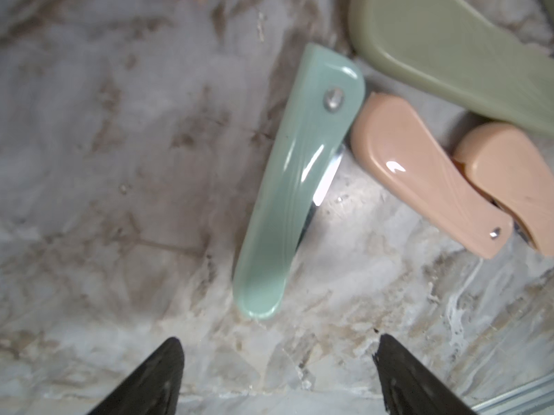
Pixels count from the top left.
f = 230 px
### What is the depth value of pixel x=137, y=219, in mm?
Around 83 mm

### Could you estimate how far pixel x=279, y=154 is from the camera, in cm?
Around 8.2 cm

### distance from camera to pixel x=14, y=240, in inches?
Around 3.1 in

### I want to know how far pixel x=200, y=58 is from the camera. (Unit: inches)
Around 2.7 in

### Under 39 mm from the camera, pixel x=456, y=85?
No

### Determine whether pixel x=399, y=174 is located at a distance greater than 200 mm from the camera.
No

